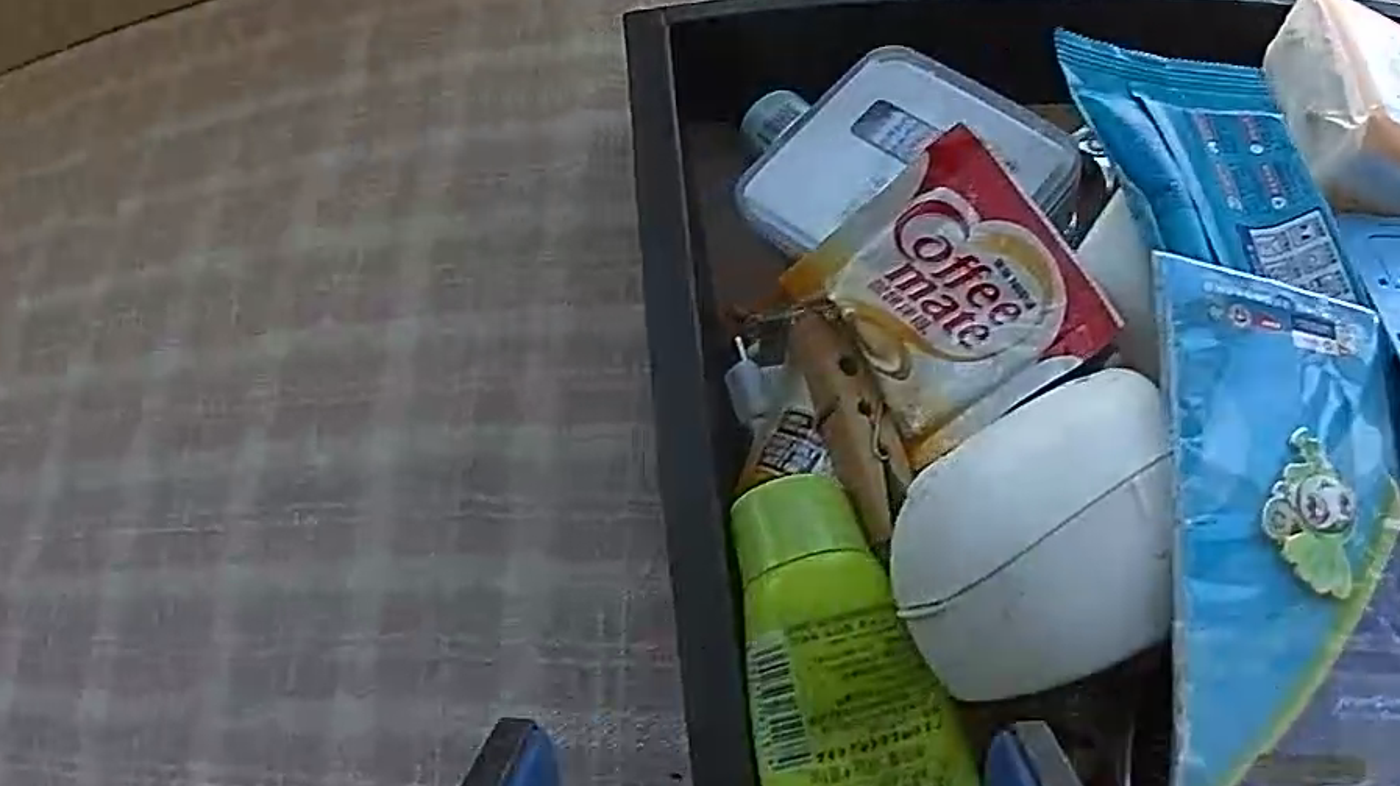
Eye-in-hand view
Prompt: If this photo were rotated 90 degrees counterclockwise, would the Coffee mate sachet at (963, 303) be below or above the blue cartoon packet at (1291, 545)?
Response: Below

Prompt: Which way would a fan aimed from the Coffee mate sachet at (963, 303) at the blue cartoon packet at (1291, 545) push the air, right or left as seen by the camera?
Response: Right

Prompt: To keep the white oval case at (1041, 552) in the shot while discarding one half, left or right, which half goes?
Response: Left

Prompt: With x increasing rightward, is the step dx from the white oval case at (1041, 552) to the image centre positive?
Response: No

